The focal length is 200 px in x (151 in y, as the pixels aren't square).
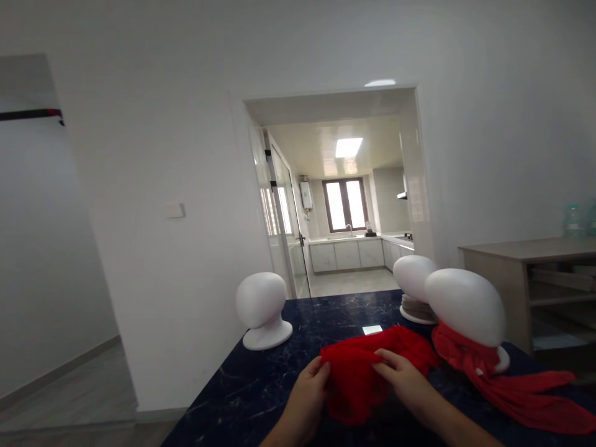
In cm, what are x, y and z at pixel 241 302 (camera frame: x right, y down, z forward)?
(-17.5, 33.9, 65.7)

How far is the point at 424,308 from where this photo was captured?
59.0 centimetres

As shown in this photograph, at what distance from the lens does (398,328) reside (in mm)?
551

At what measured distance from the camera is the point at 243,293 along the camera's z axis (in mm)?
654

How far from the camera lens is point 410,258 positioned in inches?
26.28

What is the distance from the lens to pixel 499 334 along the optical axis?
0.341 m

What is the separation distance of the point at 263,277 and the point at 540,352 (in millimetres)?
1160

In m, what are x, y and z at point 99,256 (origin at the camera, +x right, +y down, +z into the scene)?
(-1.015, 0.232, 1.223)

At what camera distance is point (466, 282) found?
0.399 meters

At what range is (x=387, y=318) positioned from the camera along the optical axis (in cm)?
67.2

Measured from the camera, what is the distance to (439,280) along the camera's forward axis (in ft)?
1.458

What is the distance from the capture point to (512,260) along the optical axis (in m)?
0.596

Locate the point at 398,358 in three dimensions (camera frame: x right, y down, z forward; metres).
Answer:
(0.205, 0.369, 0.356)

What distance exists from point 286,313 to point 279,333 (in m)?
0.216
